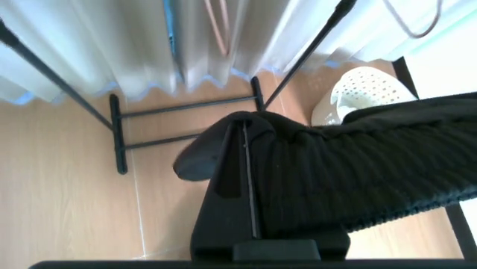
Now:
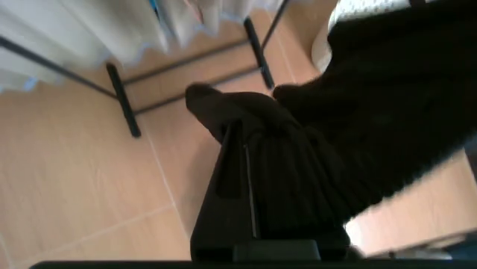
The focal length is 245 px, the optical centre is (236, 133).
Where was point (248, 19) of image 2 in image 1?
[255, 78]
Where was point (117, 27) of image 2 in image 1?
[131, 61]
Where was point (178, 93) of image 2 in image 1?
[175, 136]
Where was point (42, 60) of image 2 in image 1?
[50, 73]
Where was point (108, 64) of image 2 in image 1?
[112, 94]
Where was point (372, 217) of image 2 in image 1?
out of view
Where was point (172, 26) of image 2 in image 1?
[184, 70]
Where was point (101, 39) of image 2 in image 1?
[113, 68]
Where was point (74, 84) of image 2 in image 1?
[71, 108]
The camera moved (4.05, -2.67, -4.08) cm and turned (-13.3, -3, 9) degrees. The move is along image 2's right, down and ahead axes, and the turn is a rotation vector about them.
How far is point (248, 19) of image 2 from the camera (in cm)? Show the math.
Match in image 1: (255, 78)
Lens distortion: small
Without the rotation = (255, 78) rotated by (13.3, 3, -9) degrees = (256, 10)
Disparity in y = 10 - 19 = -9 px, too small to triangulate
Estimated depth ≈ 130.7 cm
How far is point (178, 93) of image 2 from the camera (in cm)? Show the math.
Match in image 1: (175, 136)
Lens distortion: small
Without the rotation = (175, 136) rotated by (13.3, 3, -9) degrees = (184, 87)
Disparity in x = 184 - 178 = 6 px, too small to triangulate
Estimated depth ≈ 128.5 cm
